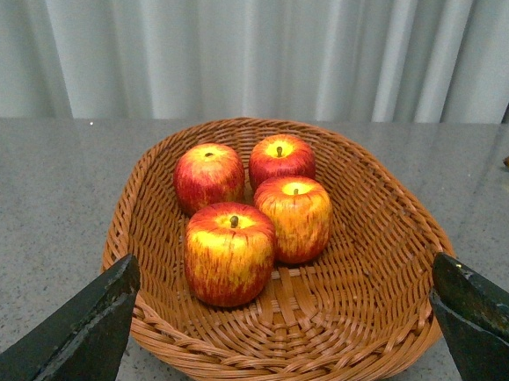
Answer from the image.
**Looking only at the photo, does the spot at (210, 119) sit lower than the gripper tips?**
No.

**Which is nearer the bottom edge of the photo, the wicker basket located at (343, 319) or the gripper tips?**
The wicker basket located at (343, 319).

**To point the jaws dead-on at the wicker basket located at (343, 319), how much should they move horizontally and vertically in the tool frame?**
58 mm to the right / 137 mm down.

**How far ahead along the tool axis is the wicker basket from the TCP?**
Around 88 mm.

